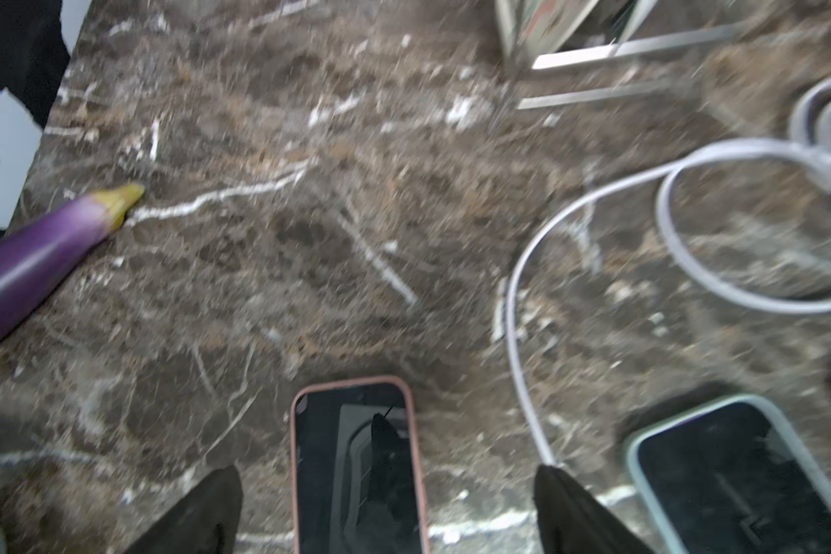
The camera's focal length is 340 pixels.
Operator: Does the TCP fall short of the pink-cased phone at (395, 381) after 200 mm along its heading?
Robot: No.
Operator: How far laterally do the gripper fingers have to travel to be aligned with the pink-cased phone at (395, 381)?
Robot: About 6 mm to the right.
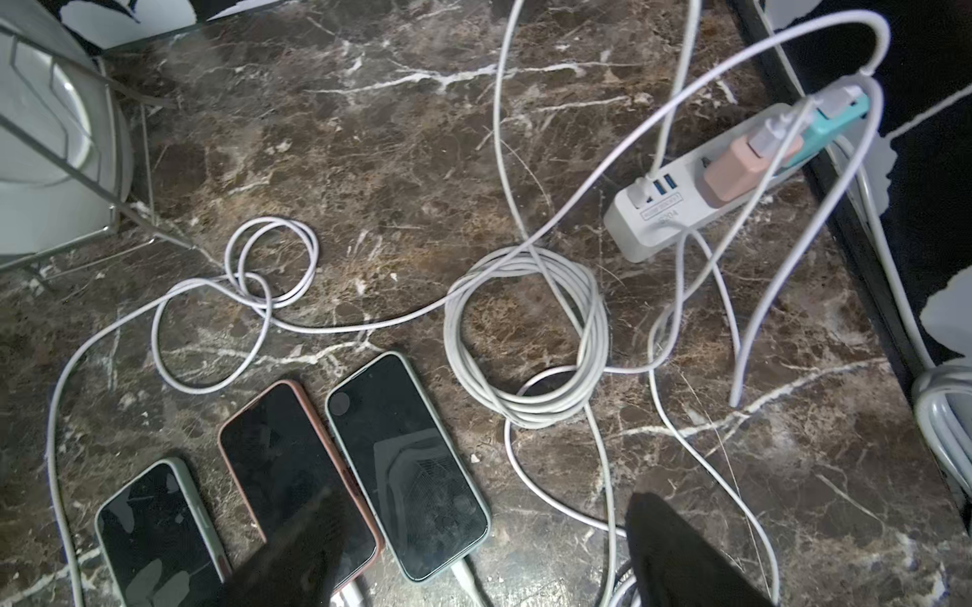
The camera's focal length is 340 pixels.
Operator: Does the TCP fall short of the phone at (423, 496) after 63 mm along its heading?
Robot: Yes.
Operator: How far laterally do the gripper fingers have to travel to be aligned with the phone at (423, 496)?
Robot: About 44 mm to the left.
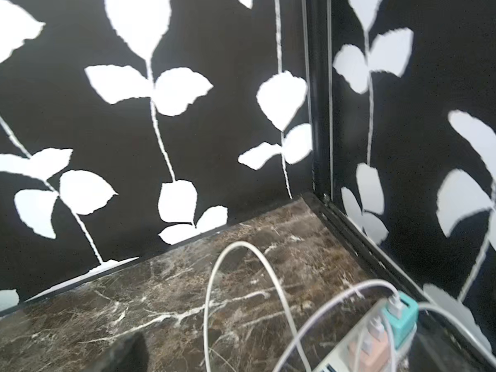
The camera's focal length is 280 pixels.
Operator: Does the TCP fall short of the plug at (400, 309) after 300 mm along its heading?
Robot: No.
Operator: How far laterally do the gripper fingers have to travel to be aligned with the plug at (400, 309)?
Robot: About 126 mm to the right.
